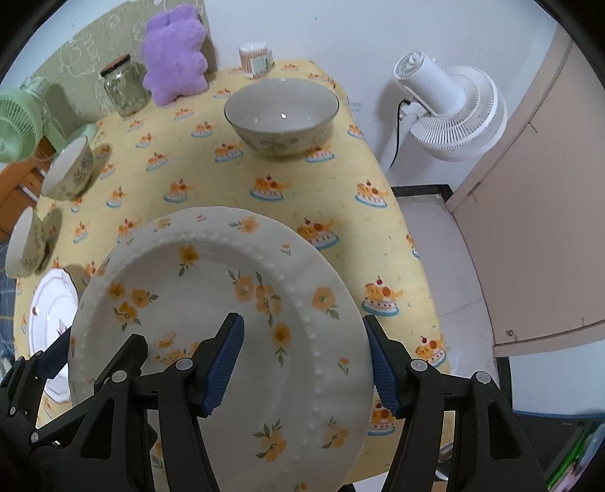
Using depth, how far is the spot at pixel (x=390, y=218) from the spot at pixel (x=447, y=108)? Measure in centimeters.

Around 39.2 centimeters.

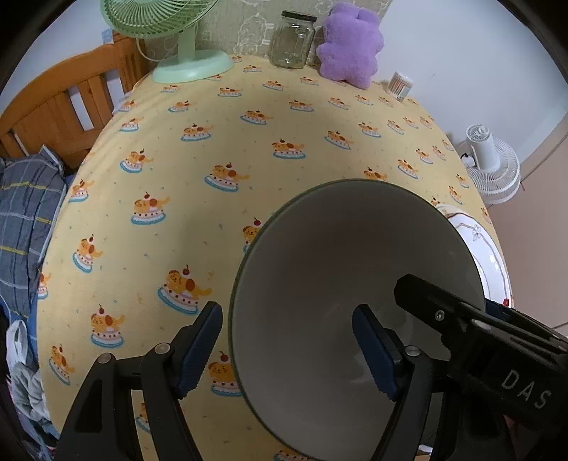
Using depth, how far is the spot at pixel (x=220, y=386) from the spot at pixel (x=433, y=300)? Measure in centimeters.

Around 15.1 centimeters.

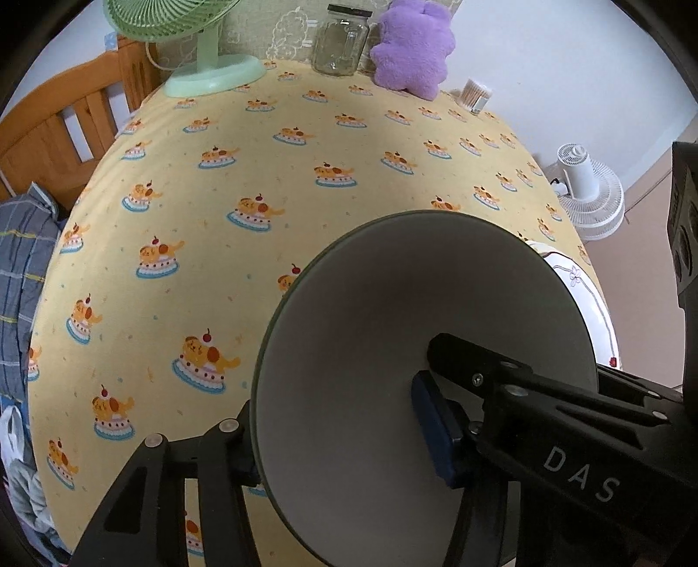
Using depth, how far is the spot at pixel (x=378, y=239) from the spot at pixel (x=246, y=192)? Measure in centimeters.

Around 16.6 centimeters.

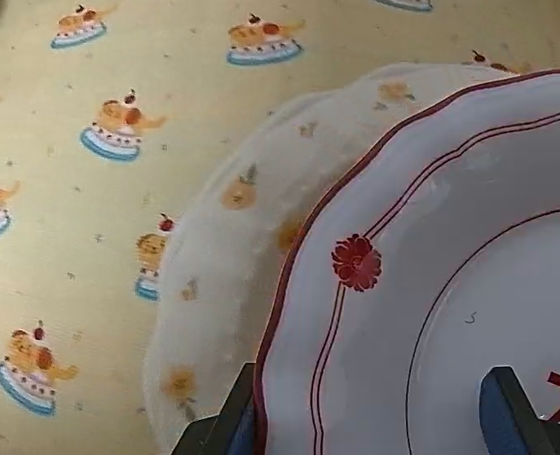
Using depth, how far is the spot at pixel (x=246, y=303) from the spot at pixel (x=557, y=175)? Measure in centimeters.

Around 9.7 centimeters.

